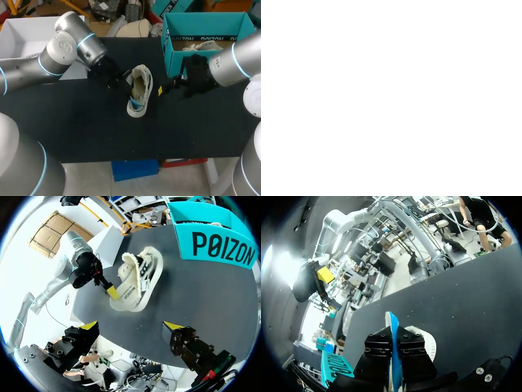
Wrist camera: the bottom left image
Question: Estimate the real-world distance between point (152, 282) and point (179, 314).
Answer: 138mm

Question: Is it the case that point (121, 223) is closer to the camera than point (179, 314)?
Answer: no

Question: I'm trying to figure out how much farther back point (65, 258) is than point (195, 242). Any idea?
Answer: 85mm

Question: As seen in the photo, which lies farther from the camera: point (162, 358) or point (73, 262)?
Answer: point (73, 262)

Question: What's the distance between point (162, 358) and point (121, 223)?
Answer: 2619mm

Question: What's the camera's distance to point (152, 282)?
Answer: 281mm

Question: How far apart, point to point, are point (195, 242) and point (73, 262)?
Answer: 400mm

